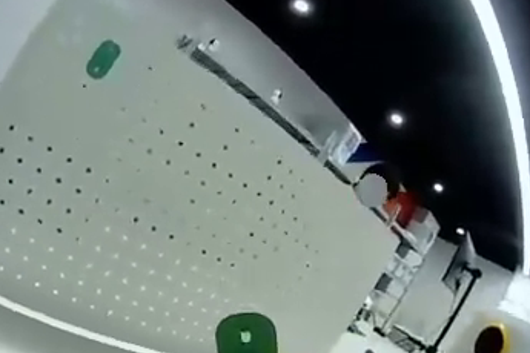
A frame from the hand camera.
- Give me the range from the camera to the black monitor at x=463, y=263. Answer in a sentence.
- It's 183 centimeters away.
